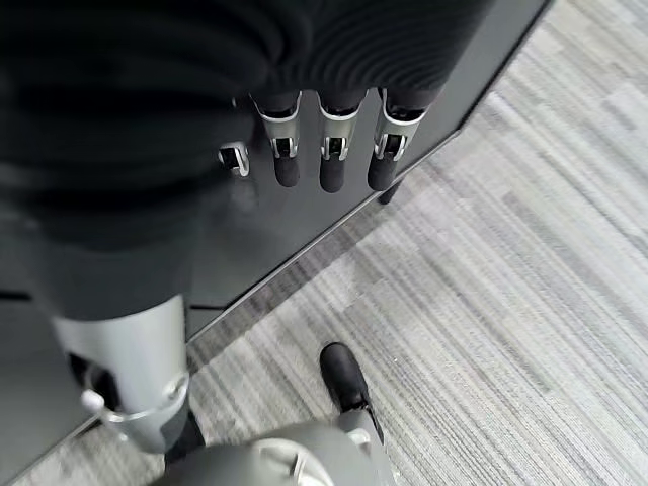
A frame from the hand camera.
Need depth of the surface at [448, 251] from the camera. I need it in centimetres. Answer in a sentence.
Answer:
The z-distance from the camera to the surface at [448, 251] is 63.4 centimetres.
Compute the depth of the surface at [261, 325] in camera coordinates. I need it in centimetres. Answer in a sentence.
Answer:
Along the camera's viewing axis, the surface at [261, 325] is 62.8 centimetres out.
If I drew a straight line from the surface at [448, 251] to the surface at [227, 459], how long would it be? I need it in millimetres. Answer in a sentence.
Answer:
The segment joining the surface at [448, 251] and the surface at [227, 459] has a length of 599 millimetres.
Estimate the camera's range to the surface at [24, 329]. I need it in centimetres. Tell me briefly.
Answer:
The depth of the surface at [24, 329] is 17.5 centimetres.
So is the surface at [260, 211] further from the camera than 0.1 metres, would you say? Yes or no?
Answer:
yes
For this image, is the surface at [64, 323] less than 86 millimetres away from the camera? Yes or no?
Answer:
yes
